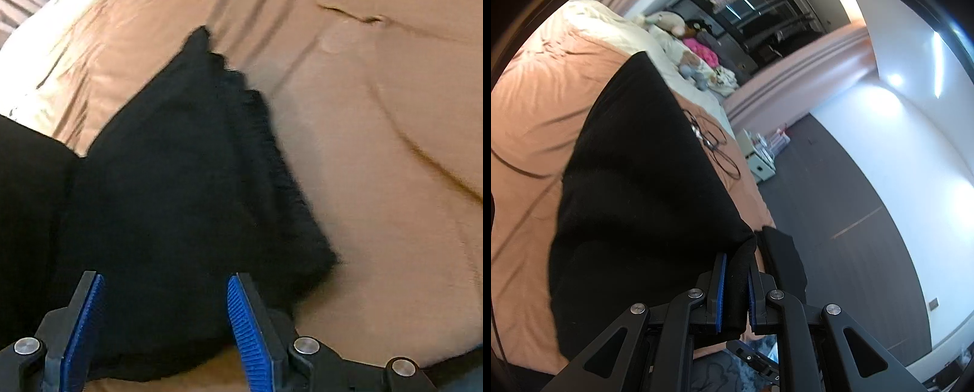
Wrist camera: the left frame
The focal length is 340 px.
Taking depth into account, what's the distance between the bedspread at pixel (421, 96) and the spot at (321, 67), in millimeters? Roughly is fine.
=> 95mm
Taking depth into account, what's the distance between the spot at (413, 15) and the spot at (331, 357), in millimeters? Roughly is fine.
=> 286mm
Taking depth into account, what's the distance between the spot at (302, 295) and the spot at (416, 325), in millimeters? Roughly is fine.
=> 69mm
Taking depth into account, what's the distance between the spot at (82, 322) and the spot at (454, 179), in millimeters? Roughly is fine.
=> 197mm
The bedspread at pixel (421, 96) closer than the spot at (321, 67)?
=> yes
